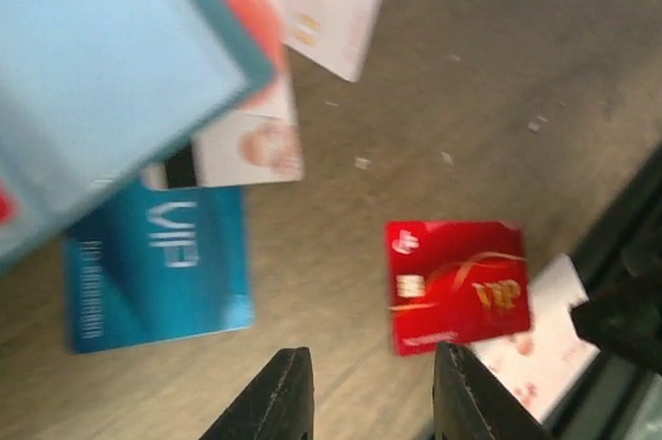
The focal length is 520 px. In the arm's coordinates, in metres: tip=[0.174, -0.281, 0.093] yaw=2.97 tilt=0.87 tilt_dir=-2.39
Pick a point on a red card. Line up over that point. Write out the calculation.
Red card: pixel (458, 271)
Spot straight below the gripper: (219, 348)
Offset right in the image ~ 0.106 m
Offset up in the image ~ 0.027 m
Image right, in the arm's axes = (cos(yaw), sin(yaw)) = (cos(2.97), sin(2.97)) = (-0.985, 0.171)
Image up, in the arm's axes = (-sin(yaw), cos(yaw)) = (-0.171, -0.985)
Move = offset right * image right + offset up * image up = 0.106 * (-0.985, 0.171) + 0.027 * (-0.171, -0.985) = (-0.109, -0.008) m
Target = tip + move = (0.174, -0.281) + (-0.109, -0.008) = (0.065, -0.289) m
Length of the move = sqrt((-0.109)**2 + (-0.008)**2) = 0.109 m
Lined up already (within 0.02 m)? 0.109 >= 0.02, so no
